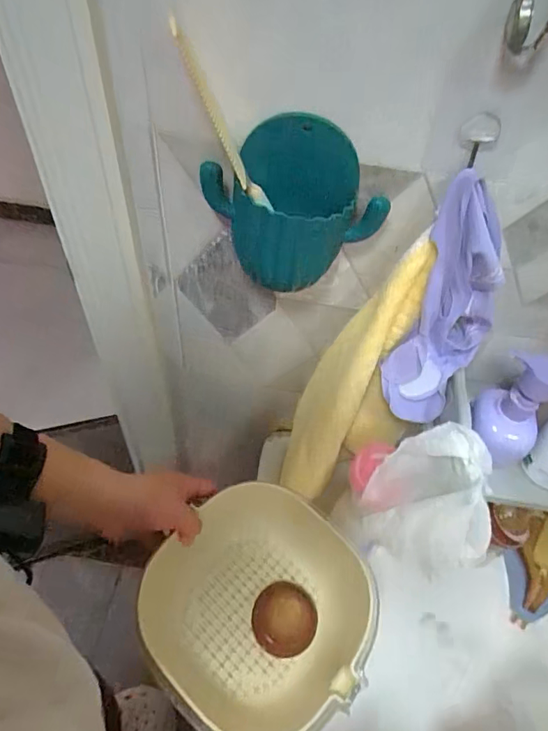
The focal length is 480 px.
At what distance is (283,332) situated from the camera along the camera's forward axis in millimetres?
500

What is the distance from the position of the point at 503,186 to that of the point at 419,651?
545mm

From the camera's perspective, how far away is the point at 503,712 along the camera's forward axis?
56.1 centimetres

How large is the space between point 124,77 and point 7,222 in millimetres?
203

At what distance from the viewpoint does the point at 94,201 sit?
413 mm

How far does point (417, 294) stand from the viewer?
39.1cm

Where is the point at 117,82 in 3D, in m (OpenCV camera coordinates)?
(-0.110, -0.200, 0.332)

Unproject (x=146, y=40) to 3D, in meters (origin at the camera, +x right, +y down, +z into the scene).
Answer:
(-0.080, -0.204, 0.292)

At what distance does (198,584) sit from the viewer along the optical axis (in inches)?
20.04

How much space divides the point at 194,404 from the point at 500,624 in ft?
1.477

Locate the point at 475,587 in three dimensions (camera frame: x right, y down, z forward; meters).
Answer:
(0.245, 0.267, 0.598)

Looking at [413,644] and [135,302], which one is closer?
[135,302]

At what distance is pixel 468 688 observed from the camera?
581 millimetres

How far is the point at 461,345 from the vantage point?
0.421m

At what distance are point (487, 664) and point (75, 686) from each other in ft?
1.638

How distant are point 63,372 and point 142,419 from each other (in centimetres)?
11.5

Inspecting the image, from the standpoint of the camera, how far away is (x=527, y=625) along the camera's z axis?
1.882 ft

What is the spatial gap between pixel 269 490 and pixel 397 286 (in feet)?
0.851

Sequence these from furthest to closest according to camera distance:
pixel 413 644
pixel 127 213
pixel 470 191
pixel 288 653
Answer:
pixel 413 644 → pixel 288 653 → pixel 127 213 → pixel 470 191

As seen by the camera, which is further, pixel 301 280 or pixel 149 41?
pixel 301 280

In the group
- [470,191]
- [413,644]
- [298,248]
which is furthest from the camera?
[413,644]

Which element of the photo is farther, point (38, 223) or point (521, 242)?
point (38, 223)

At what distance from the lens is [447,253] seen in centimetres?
36.1
